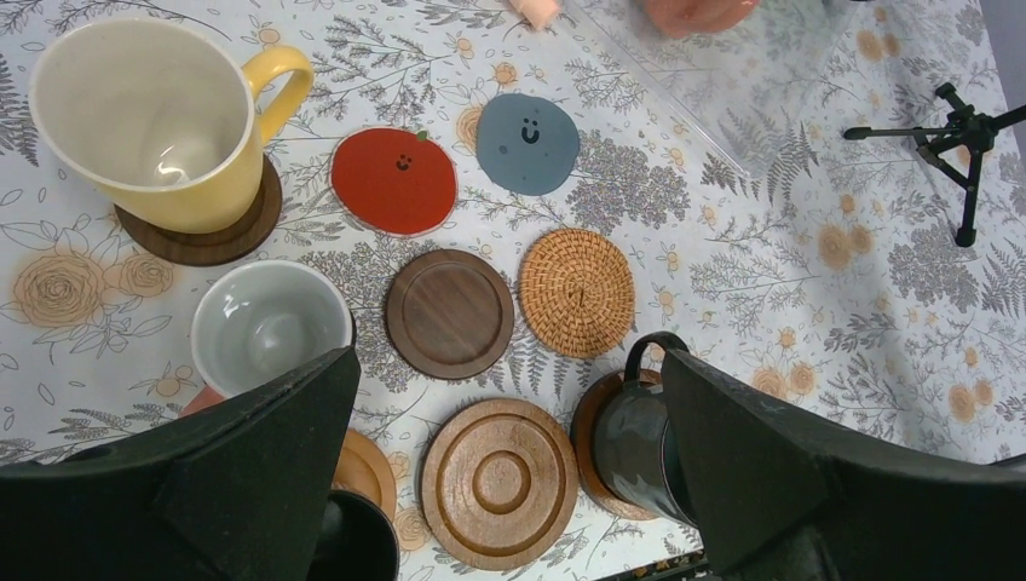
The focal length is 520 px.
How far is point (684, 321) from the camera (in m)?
0.430
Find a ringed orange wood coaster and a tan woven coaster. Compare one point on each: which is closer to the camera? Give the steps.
Ringed orange wood coaster: at (500, 471), depth ≈ 34.9 cm
Tan woven coaster: at (575, 271), depth ≈ 39.5 cm
Compare the depths: 34.9 < 39.5
Closer: ringed orange wood coaster
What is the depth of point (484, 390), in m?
0.361
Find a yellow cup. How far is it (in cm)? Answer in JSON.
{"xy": [144, 96], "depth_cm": 26.2}
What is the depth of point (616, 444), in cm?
34.2
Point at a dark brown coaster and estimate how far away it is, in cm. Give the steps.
Position in the image: (450, 299)
Edges: (403, 268), (494, 359)
Span in pixels = √((494 − 403)² + (359 − 268)²) = 129 px
Actual span ≈ 8.8 cm
Depth = focal length × actual span / span in pixels = 520 × 8.8 / 129 = 35.5 cm
